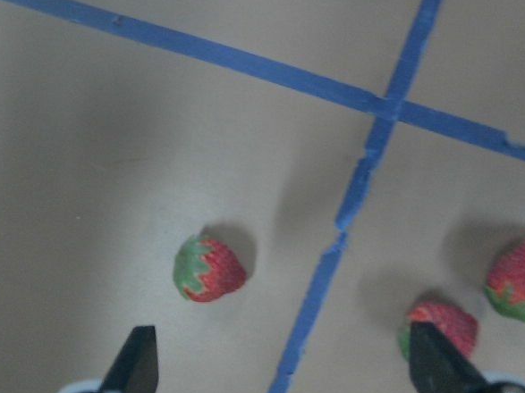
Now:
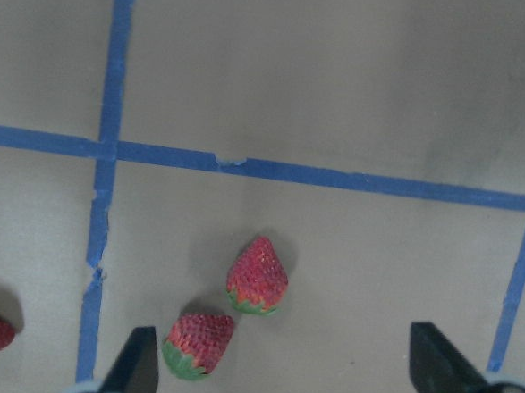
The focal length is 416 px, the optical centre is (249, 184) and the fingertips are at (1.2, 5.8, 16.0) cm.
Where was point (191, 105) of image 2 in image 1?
[495, 74]
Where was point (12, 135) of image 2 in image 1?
[298, 78]
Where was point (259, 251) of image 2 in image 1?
out of view
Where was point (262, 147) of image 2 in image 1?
out of view
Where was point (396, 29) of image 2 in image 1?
out of view
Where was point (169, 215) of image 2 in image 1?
[435, 191]
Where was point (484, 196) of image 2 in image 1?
out of view
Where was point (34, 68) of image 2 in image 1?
[340, 11]
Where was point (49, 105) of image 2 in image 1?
[343, 52]
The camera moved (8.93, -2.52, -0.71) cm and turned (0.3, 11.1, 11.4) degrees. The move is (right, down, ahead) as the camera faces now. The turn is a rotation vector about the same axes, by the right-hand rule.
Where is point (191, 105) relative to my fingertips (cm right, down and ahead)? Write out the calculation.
Same point in image 1: (495, 74)
Lens distortion: small
Without the rotation = (495, 74) rotated by (-0.3, -11.1, -11.4) degrees = (373, 50)
Shift in x = 373 − 191 = 182 px
Pixels from centre = 373 − 249 = 124 px
Depth = (focal length × move right − pixels from centre × move ahead) ÷ shift = (416 × 8.93 − 124 × (-0.71)) ÷ 182 = (3714.88 − (-88.04)) ÷ 182 = 3802.92 ÷ 182 = 20.9 cm
Right of the camera = (x − centre x) × depth ÷ focal length = (191 − 249) × 20.9 ÷ 416 = -2.9 cm
Down from the camera = (y − centre y) × depth ÷ focal length = (105 − 184) × 20.9 ÷ 416 = -4.0 cm
From the fingertips = (right, down, depth) − fingertips = (-2.9, -4.0, 20.9) − (1.2, 5.8, 16.0) = (-4.1, -9.8, 4.9) cm
Is that point where the fingertips would close? no
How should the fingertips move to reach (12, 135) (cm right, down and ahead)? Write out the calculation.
Same point in image 1: (298, 78)
Lens distortion: small
Without the rotation = (298, 78) rotated by (-0.3, -11.1, -11.4) degrees = (196, 81)
Shift in x = 196 − 12 = 184 px
Pixels from centre = 196 − 249 = -53 px
Depth = (focal length × move right − pixels from centre × move ahead) ÷ shift = (416 × 8.93 − (-53) × (-0.71)) ÷ 184 = (3714.88 − 37.63) ÷ 184 = 3677.25 ÷ 184 = 20.0 cm
Right of the camera = (x − centre x) × depth ÷ focal length = (12 − 249) × 20.0 ÷ 416 = -11.4 cm
Down from the camera = (y − centre y) × depth ÷ focal length = (135 − 184) × 20.0 ÷ 416 = -2.4 cm
From the fingertips = (right, down, depth) − fingertips = (-11.4, -2.4, 20.0) − (1.2, 5.8, 16.0) = (-12.6, -8.2, 4.0) cm
Is that point where the fingertips would close? no
